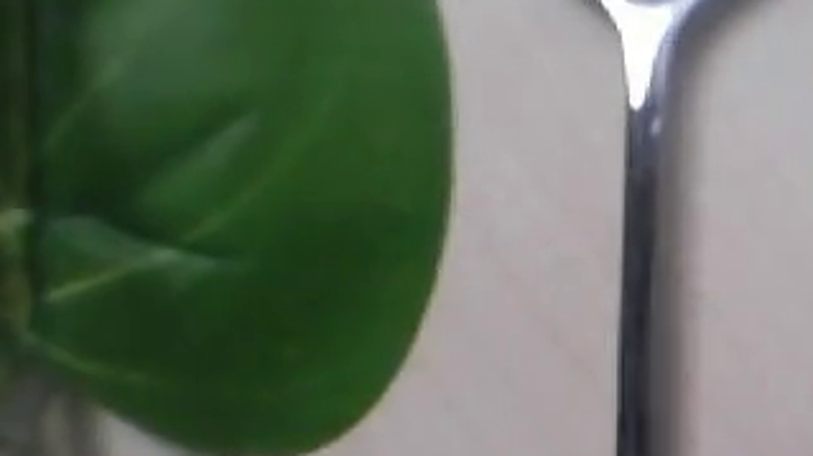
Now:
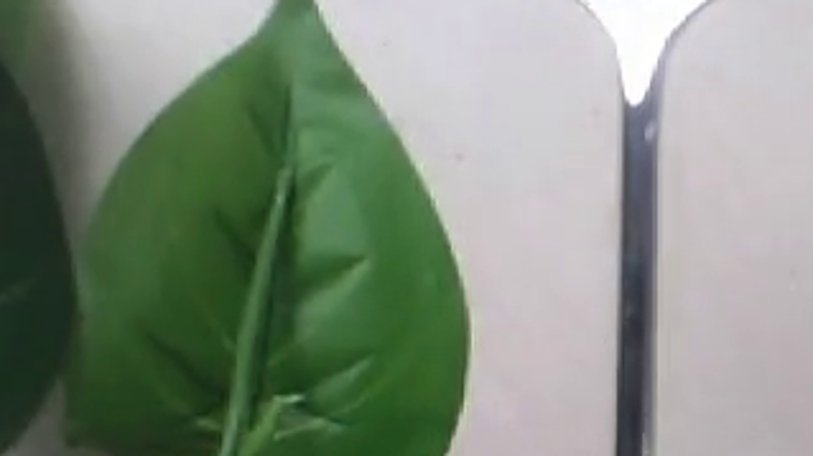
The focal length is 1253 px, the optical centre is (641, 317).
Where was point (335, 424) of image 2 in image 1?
[197, 256]
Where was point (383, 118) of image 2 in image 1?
out of view
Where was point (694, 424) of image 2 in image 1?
out of view
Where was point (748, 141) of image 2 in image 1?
out of view
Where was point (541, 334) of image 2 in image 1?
[596, 43]
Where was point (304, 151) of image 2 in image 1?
out of view
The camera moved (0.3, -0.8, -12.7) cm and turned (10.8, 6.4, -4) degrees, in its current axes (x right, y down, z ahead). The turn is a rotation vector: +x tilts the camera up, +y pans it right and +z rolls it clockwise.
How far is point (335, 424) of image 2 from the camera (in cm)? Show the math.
Same point in image 1: (197, 256)
Lens distortion: small
Without the rotation = (197, 256) rotated by (-10.8, -6.4, 4) degrees = (26, 458)
Shift in x = 26 - 335 = -309 px
Pixels from centre = 26 - 641 = -615 px
Depth = (focal length * move right - pixels from centre * move ahead) / shift = (1253 * 0.3 - (-615) * (-12.7)) / (-309) = (375.9 - 7810.5) / (-309) = -7434.6 / (-309) = 24.1 cm
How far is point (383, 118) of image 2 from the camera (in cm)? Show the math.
Same point in image 1: out of view, so can't triangulate
Depth by eye ~ 25.4 cm
